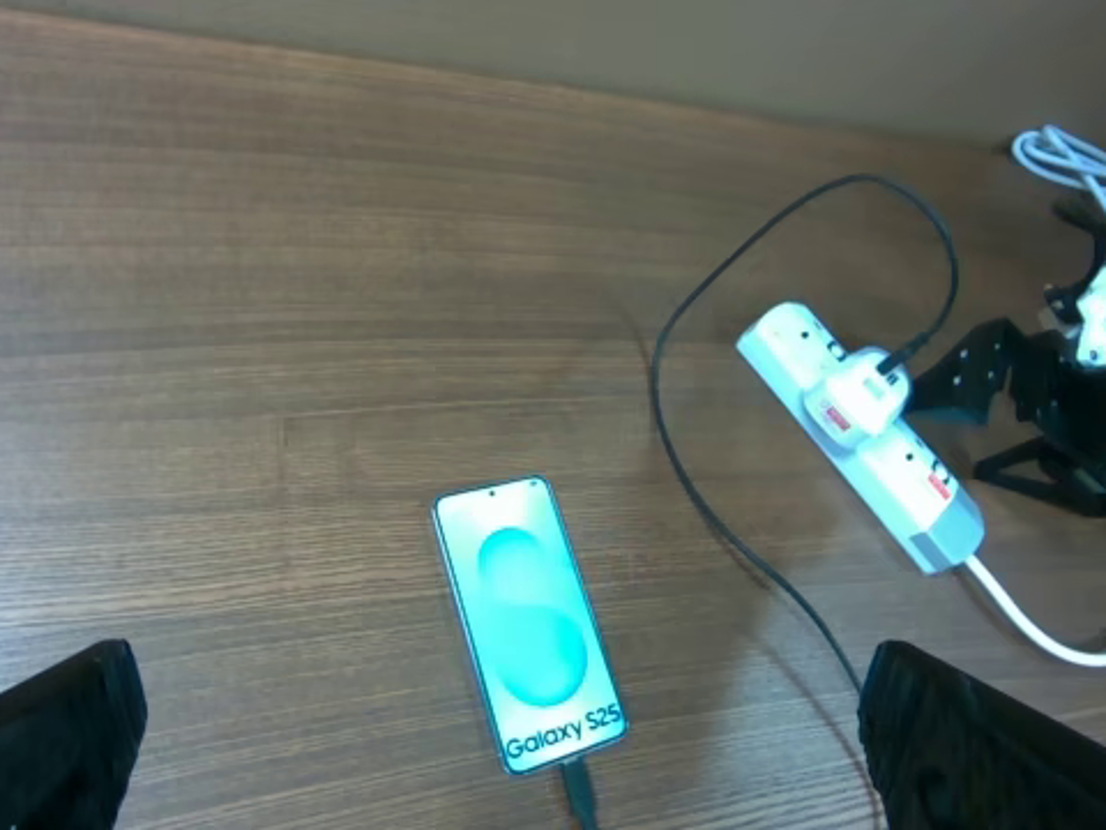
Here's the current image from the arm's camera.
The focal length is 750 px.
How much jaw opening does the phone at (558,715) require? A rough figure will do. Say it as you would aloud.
seven centimetres

